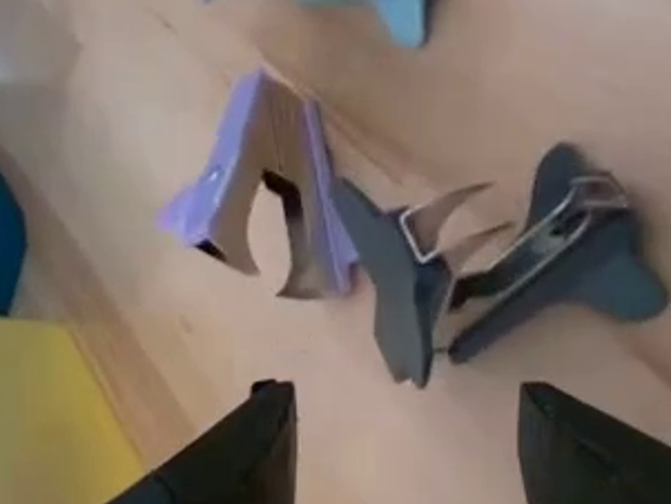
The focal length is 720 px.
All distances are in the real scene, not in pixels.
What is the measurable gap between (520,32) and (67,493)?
7.28 inches

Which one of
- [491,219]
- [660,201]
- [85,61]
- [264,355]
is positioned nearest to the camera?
[660,201]

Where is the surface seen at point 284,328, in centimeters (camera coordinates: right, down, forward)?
(-1.4, 2.1, 19.8)

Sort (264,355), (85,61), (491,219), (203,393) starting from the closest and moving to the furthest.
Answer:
(491,219) → (264,355) → (203,393) → (85,61)

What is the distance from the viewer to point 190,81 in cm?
23.4

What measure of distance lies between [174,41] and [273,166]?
9.3 cm

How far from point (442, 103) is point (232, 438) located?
102mm

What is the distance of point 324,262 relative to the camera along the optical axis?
175mm

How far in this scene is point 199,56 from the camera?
0.757ft

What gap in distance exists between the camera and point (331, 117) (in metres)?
0.187

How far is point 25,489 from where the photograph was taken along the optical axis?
215 millimetres

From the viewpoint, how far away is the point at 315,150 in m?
0.183

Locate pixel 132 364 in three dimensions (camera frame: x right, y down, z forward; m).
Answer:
(-0.072, 0.040, 0.256)

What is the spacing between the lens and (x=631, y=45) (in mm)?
131

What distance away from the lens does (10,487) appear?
0.698 feet

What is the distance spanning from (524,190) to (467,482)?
0.063 m

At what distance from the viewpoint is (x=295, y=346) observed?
7.62 inches

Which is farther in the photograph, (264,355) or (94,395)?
(94,395)

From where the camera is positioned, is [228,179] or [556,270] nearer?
[556,270]

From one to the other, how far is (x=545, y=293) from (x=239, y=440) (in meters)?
0.074

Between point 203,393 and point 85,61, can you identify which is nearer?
point 203,393

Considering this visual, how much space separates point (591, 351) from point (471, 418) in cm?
3.2

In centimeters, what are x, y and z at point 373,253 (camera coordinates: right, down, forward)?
(0.6, 0.0, 11.9)
